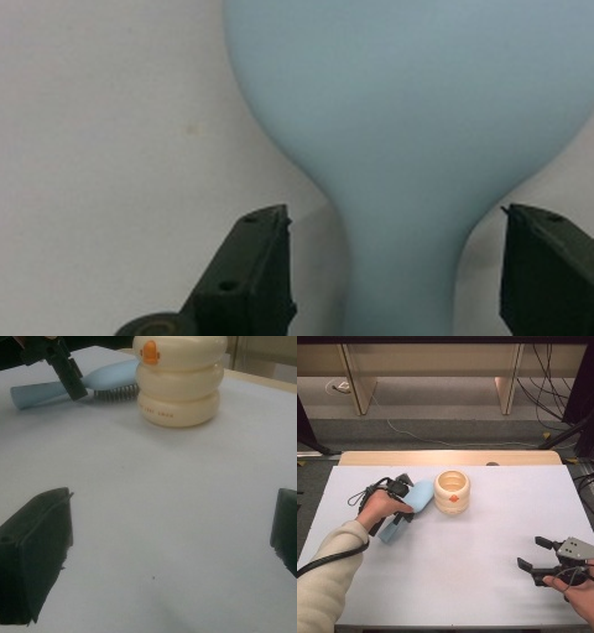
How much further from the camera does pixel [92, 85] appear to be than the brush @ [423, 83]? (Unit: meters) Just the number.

0.054

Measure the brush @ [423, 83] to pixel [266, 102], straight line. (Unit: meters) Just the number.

0.026

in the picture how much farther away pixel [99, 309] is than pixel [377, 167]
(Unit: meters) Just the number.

0.044

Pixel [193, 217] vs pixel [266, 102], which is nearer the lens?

pixel [266, 102]

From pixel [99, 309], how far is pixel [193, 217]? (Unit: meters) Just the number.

0.033

